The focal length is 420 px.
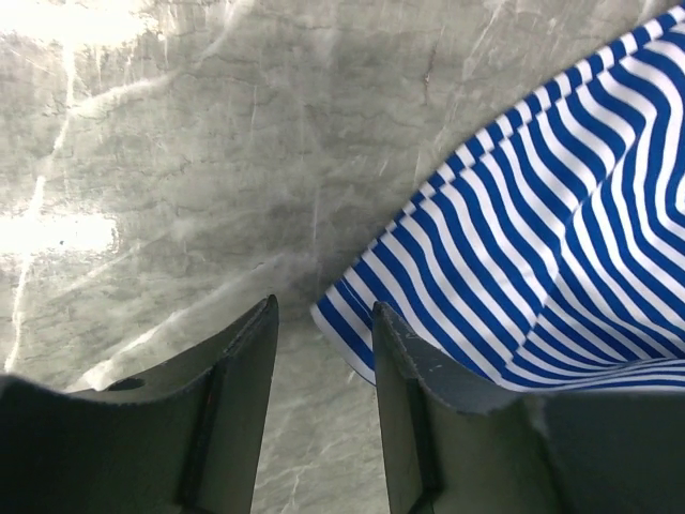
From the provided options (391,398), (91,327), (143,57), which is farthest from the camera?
(91,327)

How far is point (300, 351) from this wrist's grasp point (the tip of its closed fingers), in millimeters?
34

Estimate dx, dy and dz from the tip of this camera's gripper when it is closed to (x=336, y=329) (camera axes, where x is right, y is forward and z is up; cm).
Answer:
(0.4, 0.9, -0.9)

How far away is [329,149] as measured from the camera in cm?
14.5

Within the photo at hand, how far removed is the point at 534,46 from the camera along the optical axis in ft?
0.504

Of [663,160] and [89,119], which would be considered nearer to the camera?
[89,119]

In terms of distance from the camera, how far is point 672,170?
0.572ft

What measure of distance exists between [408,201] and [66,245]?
0.389 feet

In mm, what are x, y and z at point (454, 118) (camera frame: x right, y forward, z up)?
(42, 155, 52)

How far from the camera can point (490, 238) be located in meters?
0.162

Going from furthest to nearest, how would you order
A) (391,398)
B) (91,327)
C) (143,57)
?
(91,327)
(143,57)
(391,398)

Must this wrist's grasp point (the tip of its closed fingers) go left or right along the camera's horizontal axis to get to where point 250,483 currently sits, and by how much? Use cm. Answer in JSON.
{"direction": "left", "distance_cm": 1.8}

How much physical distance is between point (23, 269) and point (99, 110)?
56 mm

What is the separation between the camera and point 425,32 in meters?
0.140

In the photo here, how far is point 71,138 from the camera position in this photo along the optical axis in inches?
4.75

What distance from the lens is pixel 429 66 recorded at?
0.474 feet

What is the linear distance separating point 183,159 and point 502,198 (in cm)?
11.7

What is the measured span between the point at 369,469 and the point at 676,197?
0.634 ft

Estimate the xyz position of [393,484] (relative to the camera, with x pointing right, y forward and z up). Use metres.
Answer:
(0.012, 0.092, -0.050)

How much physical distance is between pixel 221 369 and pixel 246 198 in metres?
0.073

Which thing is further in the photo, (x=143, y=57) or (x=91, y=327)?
(x=91, y=327)

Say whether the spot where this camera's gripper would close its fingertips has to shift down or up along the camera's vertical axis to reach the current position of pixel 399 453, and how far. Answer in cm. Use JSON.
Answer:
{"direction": "down", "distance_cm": 2.0}

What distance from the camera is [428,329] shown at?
0.525ft

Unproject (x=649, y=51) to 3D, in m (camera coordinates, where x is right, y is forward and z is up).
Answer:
(0.119, 0.161, 0.080)

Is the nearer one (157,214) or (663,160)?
(157,214)

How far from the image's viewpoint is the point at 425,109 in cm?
15.0
